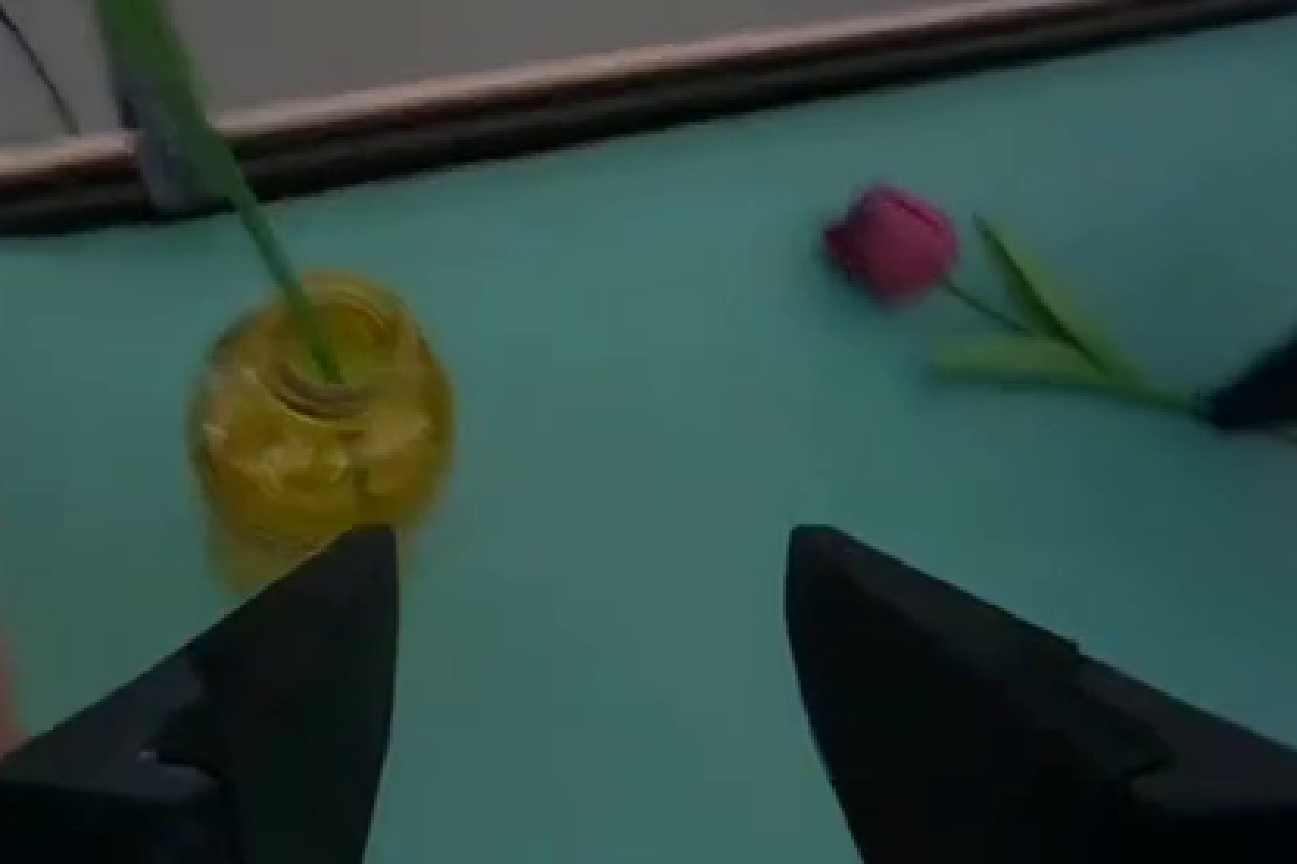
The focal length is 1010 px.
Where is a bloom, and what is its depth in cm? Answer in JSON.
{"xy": [893, 241], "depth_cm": 38.2}
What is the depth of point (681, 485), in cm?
35.3
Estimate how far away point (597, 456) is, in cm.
35.1
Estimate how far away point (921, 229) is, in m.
0.38
